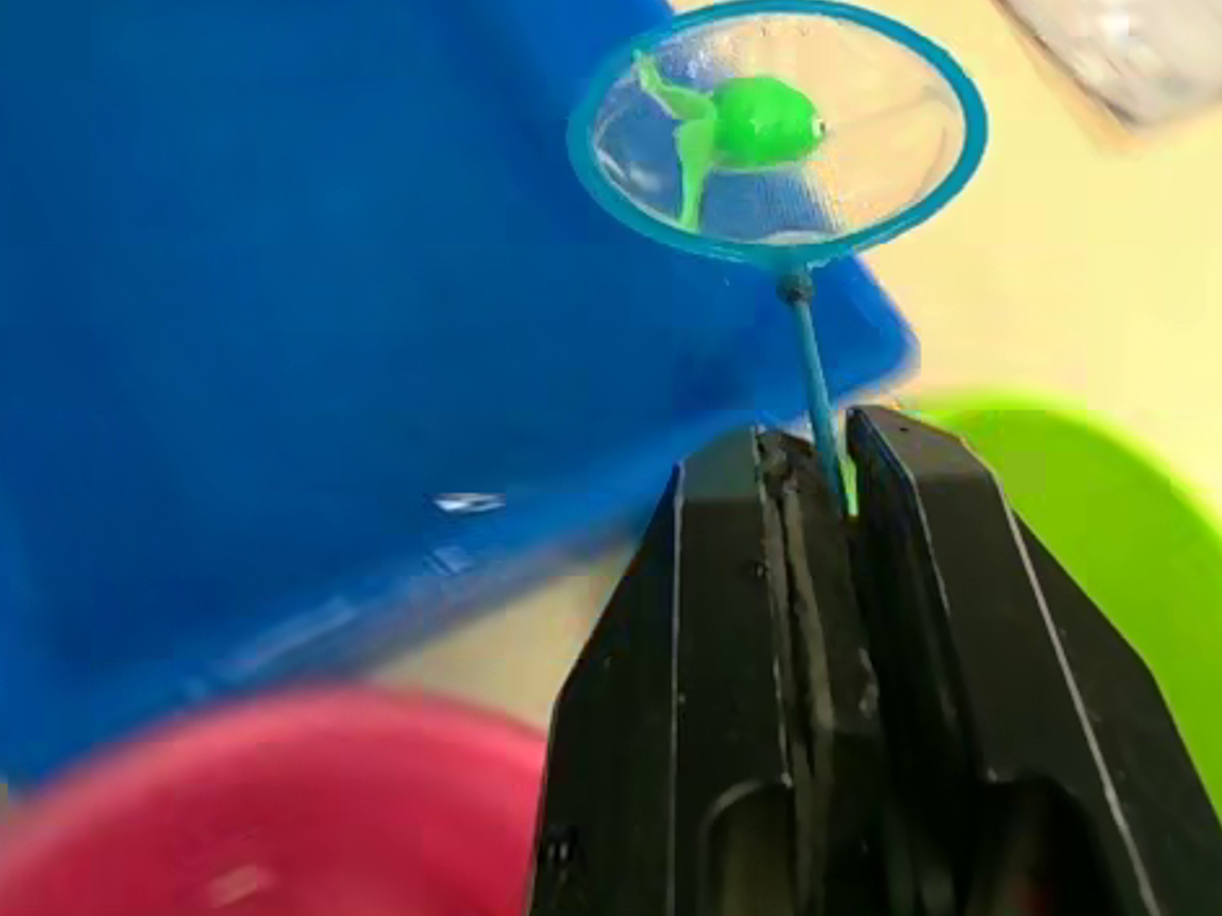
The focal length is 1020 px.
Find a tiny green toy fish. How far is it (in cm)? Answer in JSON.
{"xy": [751, 123], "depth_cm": 18.4}
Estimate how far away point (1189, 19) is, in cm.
54.0
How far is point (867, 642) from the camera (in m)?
0.066
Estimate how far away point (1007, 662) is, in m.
0.061
